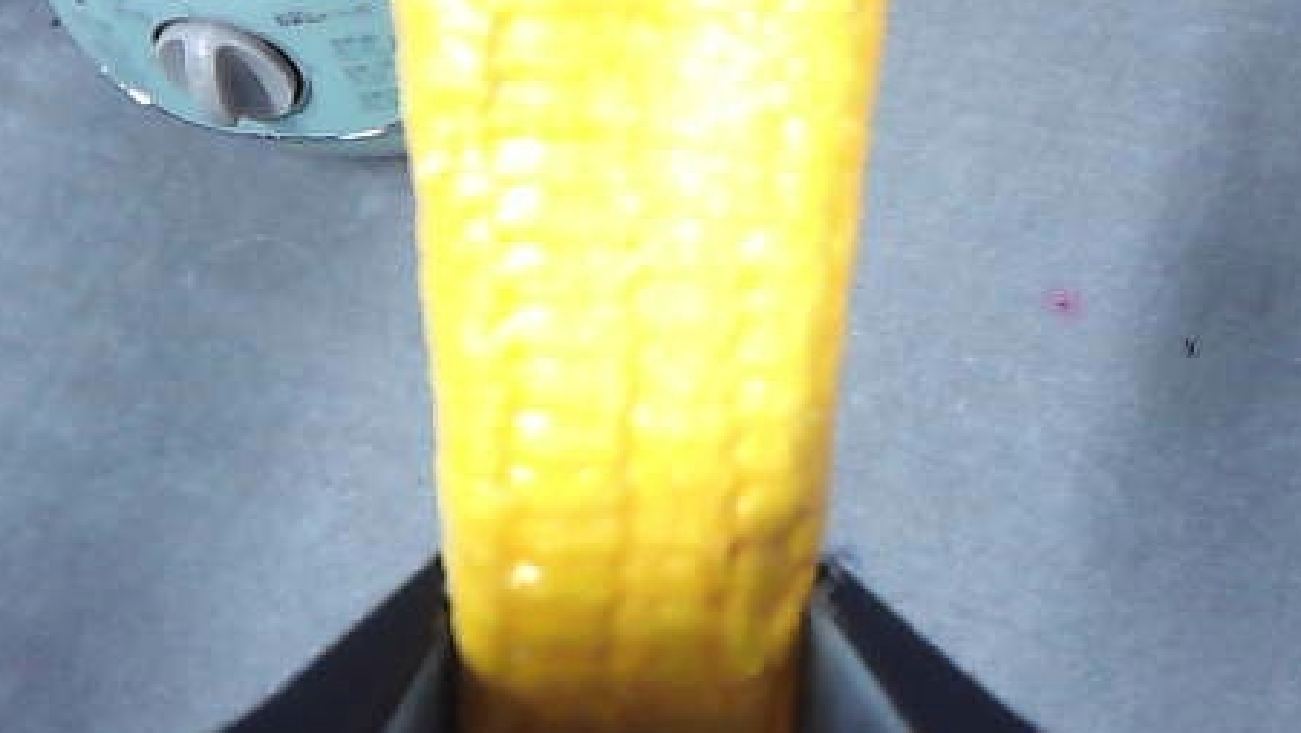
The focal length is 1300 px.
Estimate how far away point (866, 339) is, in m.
0.40
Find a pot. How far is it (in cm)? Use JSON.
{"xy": [168, 1], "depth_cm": 34.6}
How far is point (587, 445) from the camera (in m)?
0.10
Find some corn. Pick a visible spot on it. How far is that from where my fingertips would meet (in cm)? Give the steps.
Where the fingertips would meet: at (647, 581), depth ~ 13.4 cm
Corn: at (636, 131), depth ~ 9.1 cm
Ahead = object depth - fingertip depth = 9.1 - 13.4 = -4.3 cm
Right of the fingertips ~ -0.1 cm
Down from the fingertips ~ -4.0 cm
Total distance = sqrt(ahead**2 + right**2 + down**2) = sqrt((-4.3)**2 + (-0.1)**2 + (-4.0)**2) = 5.9 cm
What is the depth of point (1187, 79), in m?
0.41
